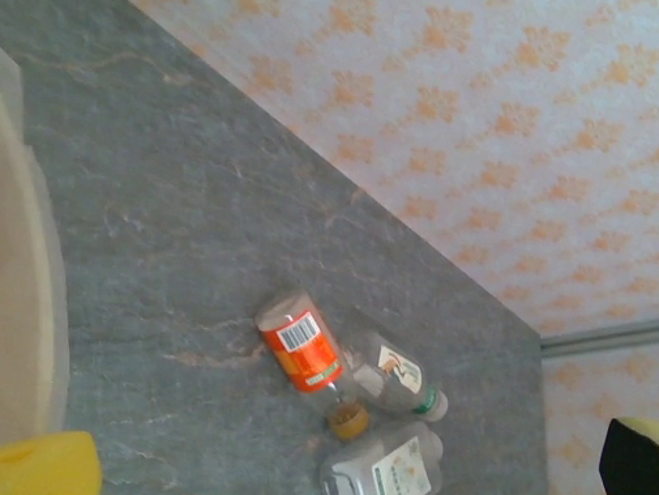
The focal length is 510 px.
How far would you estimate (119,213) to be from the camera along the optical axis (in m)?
0.444

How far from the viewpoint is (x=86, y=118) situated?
0.447 m

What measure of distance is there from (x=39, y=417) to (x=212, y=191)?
1.435 ft

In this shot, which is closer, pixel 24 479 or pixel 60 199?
pixel 24 479

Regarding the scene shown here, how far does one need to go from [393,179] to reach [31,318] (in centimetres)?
61.8

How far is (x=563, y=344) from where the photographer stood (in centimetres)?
98.8

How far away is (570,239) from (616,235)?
0.198 ft

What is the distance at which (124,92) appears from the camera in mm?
481

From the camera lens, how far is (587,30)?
47.7 cm

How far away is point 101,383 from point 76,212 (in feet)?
0.452

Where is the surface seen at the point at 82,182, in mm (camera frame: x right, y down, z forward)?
(-205, -54, 429)

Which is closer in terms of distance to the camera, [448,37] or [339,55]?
[448,37]

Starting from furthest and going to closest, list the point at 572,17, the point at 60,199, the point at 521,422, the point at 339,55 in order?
the point at 521,422 > the point at 339,55 > the point at 572,17 > the point at 60,199

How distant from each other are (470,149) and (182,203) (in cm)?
35.1

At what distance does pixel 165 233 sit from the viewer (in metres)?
0.470

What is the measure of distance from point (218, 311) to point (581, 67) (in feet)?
1.421

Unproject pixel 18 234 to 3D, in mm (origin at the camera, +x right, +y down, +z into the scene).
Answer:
(-64, -3, 107)

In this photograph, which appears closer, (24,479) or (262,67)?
(24,479)

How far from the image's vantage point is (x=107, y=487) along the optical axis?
14.86 inches

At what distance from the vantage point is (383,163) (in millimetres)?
673

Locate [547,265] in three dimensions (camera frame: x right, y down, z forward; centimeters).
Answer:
(34.8, 2.9, 80.9)

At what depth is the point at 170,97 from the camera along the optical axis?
1.696 feet

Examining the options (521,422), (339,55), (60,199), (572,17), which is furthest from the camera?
(521,422)
